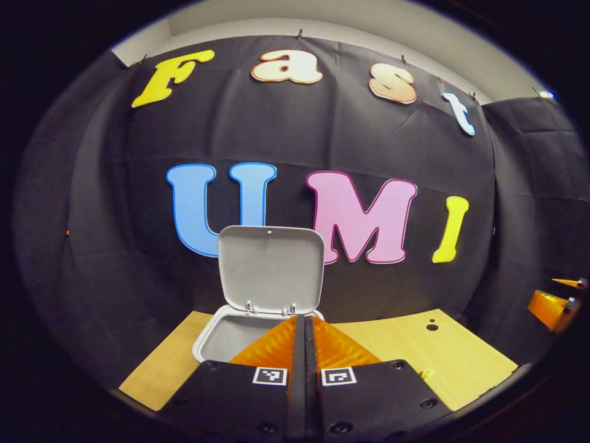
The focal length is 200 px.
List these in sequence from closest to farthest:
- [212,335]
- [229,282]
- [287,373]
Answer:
1. [287,373]
2. [212,335]
3. [229,282]

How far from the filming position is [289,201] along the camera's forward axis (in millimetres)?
537

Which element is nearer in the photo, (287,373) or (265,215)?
(287,373)

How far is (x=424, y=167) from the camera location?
0.54 meters

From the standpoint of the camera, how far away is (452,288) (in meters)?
0.68

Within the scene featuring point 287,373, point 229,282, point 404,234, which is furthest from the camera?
point 404,234

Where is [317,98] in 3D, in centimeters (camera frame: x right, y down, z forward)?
(6.1, -42.2, 48.0)

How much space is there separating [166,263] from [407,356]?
0.92 m

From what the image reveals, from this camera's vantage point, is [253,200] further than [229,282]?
Yes

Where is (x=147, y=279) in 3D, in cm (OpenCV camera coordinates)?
(-57.5, 24.2, 56.7)

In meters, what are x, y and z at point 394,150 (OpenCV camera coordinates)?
(0.311, -0.259, 0.526)

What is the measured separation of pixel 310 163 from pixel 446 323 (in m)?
0.96

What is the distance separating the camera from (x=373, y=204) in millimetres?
550

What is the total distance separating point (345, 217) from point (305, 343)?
0.49 metres

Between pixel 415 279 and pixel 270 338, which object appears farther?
pixel 415 279

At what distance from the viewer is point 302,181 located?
0.53 m

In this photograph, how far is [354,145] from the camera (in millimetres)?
516

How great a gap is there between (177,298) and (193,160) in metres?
0.57

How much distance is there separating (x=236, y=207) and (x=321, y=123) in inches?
14.26

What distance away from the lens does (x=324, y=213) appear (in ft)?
1.79

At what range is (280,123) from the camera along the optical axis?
489 mm

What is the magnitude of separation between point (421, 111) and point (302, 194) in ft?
1.88

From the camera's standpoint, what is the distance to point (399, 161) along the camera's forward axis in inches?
21.00
